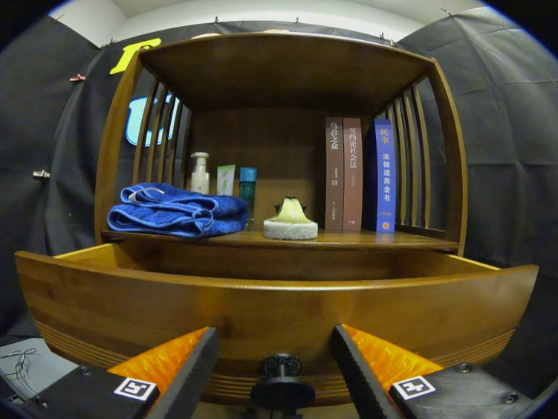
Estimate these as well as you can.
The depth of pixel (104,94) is 92.3 centimetres.
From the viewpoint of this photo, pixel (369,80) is 42.8 centimetres away.
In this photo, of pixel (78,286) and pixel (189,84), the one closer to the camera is pixel (78,286).
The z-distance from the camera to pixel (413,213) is 43.2 centimetres.
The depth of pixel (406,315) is 13.1 centimetres.
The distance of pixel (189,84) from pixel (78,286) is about 52.1 centimetres.
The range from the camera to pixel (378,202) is 45.4 centimetres.
